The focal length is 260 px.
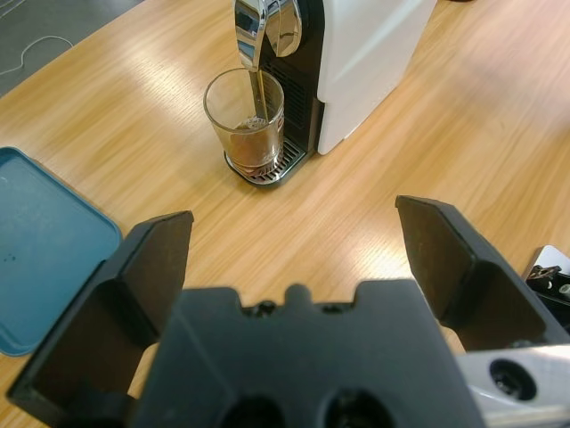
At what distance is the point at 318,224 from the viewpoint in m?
0.319

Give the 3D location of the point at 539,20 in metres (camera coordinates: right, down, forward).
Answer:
(0.446, -0.377, 0.444)

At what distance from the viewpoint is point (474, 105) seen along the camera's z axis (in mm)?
378

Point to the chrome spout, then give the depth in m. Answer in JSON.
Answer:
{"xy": [265, 27], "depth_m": 0.180}

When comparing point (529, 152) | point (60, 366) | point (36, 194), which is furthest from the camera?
point (529, 152)

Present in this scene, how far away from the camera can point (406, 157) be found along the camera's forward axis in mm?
349

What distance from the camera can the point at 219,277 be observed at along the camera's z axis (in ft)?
0.976

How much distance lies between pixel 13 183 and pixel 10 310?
0.160 m

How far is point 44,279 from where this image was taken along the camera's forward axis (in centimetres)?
29.0

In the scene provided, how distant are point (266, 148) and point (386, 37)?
0.486 feet

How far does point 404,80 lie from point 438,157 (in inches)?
5.24

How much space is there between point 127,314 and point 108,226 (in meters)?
0.287

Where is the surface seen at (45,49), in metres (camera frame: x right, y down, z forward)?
(-1.373, -1.018, 1.415)

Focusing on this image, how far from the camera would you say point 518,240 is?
1.041 feet

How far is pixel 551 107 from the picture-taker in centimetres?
38.1

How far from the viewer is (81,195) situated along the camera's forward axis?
1.065 ft

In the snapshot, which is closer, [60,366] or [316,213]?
[60,366]

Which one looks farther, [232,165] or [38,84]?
[38,84]

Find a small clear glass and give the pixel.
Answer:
(245, 120)

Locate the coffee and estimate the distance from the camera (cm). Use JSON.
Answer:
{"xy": [254, 147], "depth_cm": 25.9}
